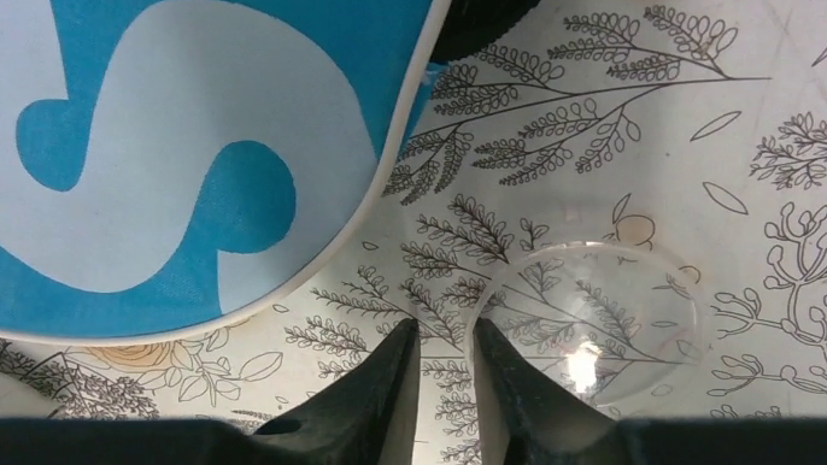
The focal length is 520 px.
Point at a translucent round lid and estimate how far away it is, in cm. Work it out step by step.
Location: (591, 304)
Endpoints: (495, 276), (698, 361)
Size in pixels = √((698 − 495)² + (361 − 276)²) = 220 px
True size ≈ 6.5 cm
Depth = focal length × true size ÷ size in pixels = 520 × 6.5 ÷ 220 = 15.4 cm
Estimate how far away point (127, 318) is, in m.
0.136
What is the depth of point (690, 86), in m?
0.111
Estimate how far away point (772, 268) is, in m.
0.132
